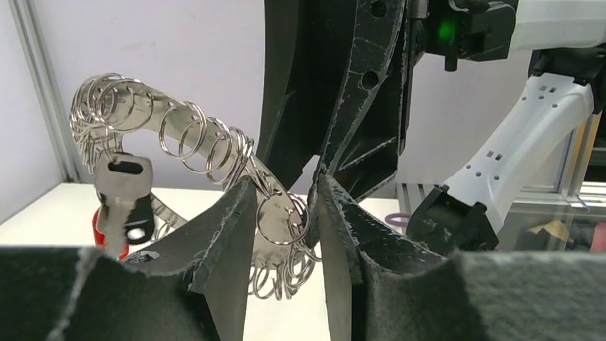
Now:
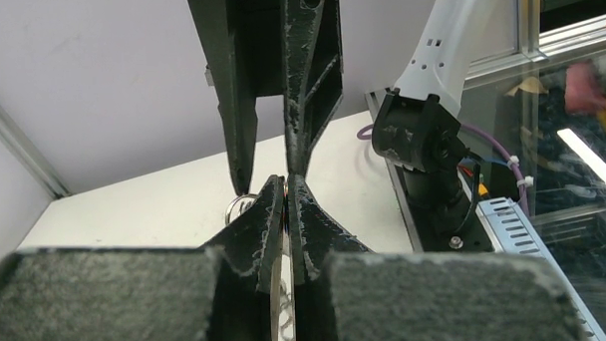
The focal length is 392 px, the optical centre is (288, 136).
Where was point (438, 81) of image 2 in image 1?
[489, 192]
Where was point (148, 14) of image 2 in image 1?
[224, 44]
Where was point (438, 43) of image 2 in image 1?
[498, 157]
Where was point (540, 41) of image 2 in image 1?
[582, 189]
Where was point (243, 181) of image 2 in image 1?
moved
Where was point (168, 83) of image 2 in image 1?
[217, 110]
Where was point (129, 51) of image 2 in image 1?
[193, 70]
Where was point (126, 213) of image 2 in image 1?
hidden
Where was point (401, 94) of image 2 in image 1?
[448, 193]
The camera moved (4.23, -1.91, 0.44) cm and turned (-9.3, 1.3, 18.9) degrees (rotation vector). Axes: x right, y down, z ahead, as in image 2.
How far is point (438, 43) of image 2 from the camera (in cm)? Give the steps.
Same point in image 1: (498, 157)
Lens distortion: small
Corrected for the turn = (498, 157) rotated by (9.3, -1.3, -18.9) degrees = (476, 26)
Parallax in x = 476 - 438 = 38 px
Pixels from centre = 476 - 288 = 188 px
Depth = (focal length * move right - pixels from centre * move ahead) / parallax = (392 * 4.23 - 188 * 0.44) / 38 = (1658.16 - 82.72) / 38 = 1575.44 / 38 = 41.5 cm
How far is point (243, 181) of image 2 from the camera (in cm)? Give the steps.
Same point in image 1: it moved, so can't triangulate
Estimated depth ≈ 16.2 cm
